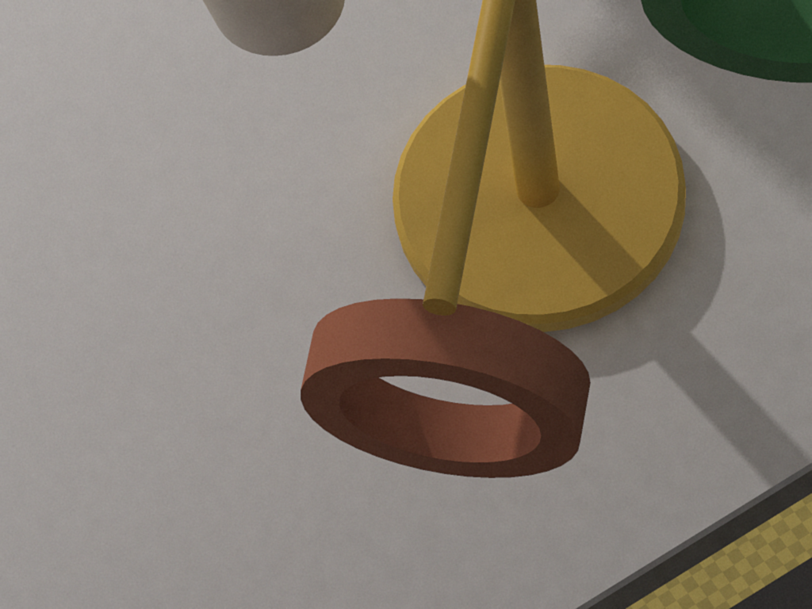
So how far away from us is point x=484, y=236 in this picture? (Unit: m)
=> ~1.33 meters
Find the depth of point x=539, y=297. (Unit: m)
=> ~1.31 meters
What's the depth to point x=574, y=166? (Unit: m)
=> ~1.34 meters
